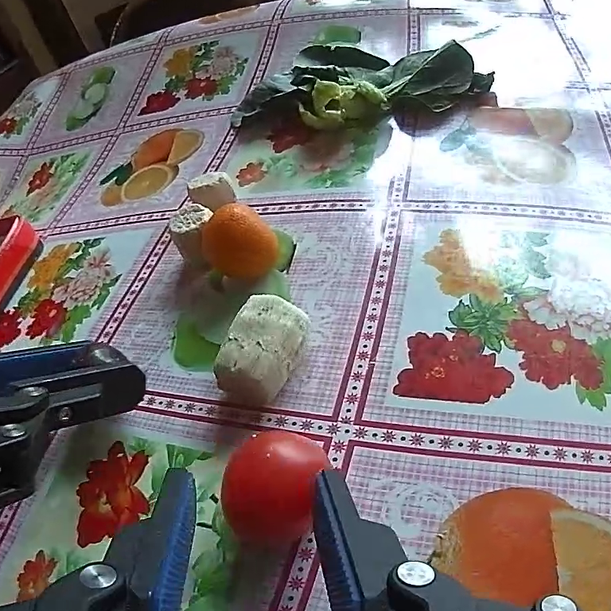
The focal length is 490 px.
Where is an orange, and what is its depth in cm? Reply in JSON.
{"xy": [236, 241], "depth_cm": 20.3}
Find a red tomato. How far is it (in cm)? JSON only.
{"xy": [267, 482], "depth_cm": 12.1}
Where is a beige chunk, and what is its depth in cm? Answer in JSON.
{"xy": [254, 363], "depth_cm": 16.2}
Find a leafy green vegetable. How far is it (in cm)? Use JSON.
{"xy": [343, 79], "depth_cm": 26.3}
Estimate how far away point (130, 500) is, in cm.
16.9
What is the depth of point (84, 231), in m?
0.31
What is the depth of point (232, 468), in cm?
12.9
